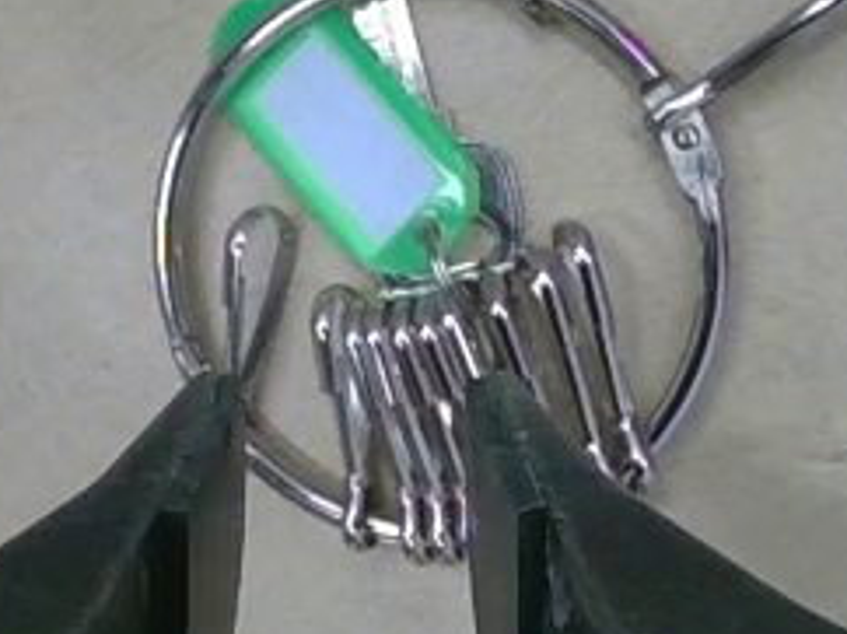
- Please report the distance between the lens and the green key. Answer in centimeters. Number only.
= 19.7
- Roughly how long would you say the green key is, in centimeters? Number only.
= 4.0
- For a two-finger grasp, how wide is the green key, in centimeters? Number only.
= 2.1
